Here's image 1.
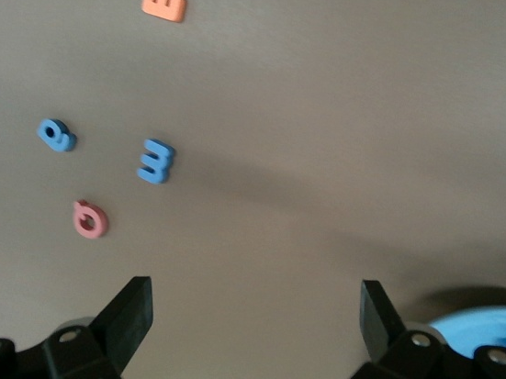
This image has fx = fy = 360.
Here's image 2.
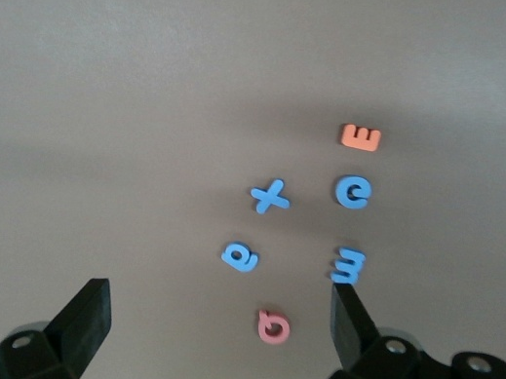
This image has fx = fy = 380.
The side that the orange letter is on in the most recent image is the right.
